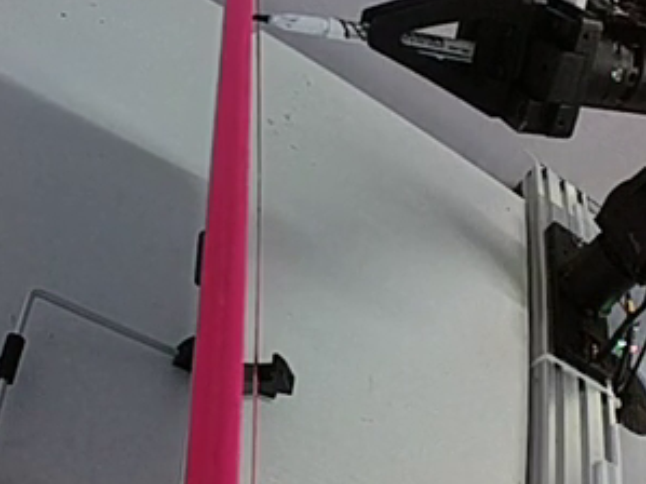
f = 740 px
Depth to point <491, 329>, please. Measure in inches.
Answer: Its depth is about 24.9 inches.
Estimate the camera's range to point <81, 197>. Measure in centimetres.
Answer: About 48.7 centimetres.
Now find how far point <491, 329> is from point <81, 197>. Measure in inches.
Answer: ~14.2 inches
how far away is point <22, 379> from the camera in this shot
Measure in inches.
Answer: Looks like 14.9 inches.
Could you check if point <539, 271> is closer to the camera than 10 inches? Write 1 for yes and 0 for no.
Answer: 0
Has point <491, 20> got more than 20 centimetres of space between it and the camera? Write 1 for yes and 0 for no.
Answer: 1
